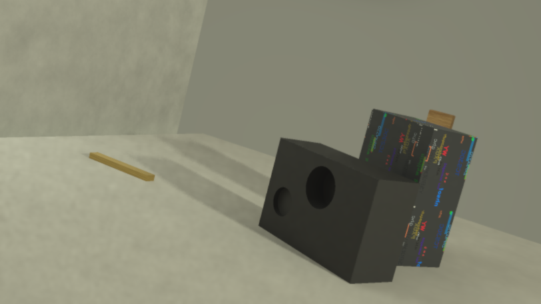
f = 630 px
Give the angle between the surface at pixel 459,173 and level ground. 90°
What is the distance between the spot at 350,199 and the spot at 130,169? 32 cm
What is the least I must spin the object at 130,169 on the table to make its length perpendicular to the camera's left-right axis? 62°
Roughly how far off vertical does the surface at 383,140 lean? 0°
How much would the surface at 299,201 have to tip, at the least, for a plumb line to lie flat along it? 0°
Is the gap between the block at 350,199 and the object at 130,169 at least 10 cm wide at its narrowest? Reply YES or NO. YES
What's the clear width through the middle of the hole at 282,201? 3 cm
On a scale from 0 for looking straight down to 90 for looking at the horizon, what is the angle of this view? 81°
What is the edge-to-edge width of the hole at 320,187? 4 cm
